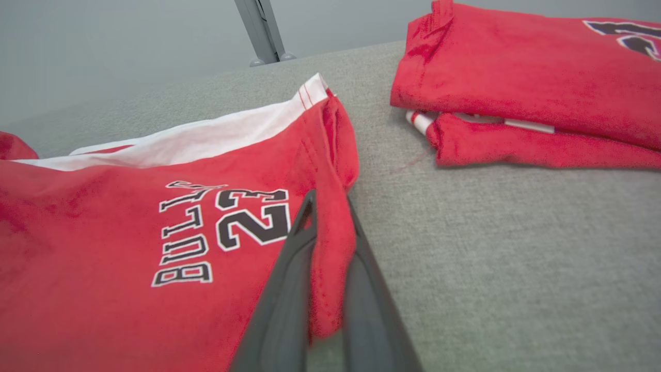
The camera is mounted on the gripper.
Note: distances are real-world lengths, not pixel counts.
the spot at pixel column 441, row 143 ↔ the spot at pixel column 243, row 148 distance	11.5 cm.
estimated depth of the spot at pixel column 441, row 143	13.7 cm.
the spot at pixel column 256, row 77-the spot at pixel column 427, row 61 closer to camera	The spot at pixel column 427, row 61.
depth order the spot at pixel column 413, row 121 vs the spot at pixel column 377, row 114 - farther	The spot at pixel column 377, row 114.
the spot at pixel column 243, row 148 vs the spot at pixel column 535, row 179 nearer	The spot at pixel column 535, row 179.
